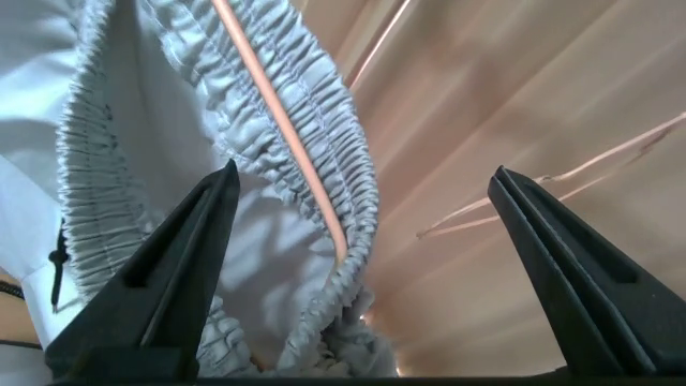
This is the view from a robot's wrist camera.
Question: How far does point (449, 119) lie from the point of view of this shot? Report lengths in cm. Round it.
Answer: 70 centimeters

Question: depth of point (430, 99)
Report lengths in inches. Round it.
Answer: 28 inches

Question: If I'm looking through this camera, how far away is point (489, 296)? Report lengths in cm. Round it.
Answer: 83 centimeters

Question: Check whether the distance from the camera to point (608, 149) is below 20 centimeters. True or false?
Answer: false

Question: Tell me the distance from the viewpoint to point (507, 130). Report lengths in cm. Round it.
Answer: 63 centimeters

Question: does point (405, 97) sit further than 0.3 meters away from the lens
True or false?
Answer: true

